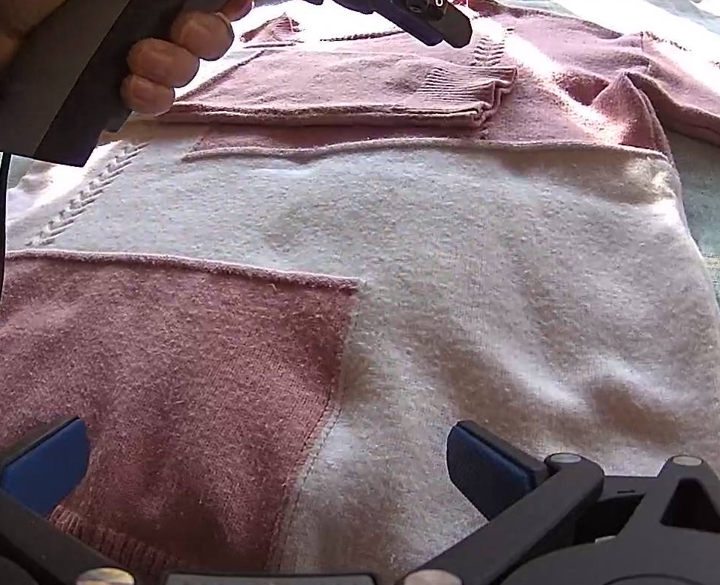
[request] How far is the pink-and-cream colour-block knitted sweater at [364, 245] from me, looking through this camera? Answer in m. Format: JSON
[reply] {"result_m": 0.239}
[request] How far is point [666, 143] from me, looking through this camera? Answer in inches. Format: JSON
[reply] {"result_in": 10.2}
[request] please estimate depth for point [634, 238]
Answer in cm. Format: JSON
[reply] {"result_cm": 22.0}
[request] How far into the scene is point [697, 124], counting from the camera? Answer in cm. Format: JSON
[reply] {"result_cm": 27.2}
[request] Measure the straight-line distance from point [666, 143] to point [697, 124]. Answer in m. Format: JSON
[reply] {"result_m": 0.040}
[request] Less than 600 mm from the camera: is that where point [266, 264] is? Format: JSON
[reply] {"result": true}
